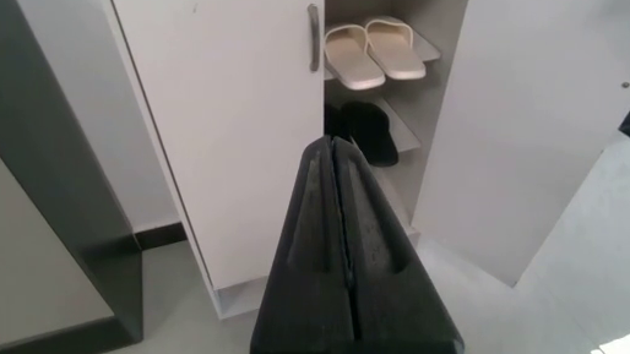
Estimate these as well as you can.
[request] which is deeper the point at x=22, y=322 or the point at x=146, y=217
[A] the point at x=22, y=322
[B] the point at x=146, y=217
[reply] B
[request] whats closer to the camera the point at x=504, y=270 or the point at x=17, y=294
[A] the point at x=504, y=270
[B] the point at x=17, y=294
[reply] B
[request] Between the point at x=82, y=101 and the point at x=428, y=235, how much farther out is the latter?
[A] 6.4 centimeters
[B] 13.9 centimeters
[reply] B
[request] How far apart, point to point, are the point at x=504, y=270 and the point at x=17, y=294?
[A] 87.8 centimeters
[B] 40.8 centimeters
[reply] A
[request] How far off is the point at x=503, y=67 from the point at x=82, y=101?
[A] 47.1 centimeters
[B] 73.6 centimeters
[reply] B
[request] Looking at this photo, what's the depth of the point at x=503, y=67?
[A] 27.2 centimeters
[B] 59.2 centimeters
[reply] B
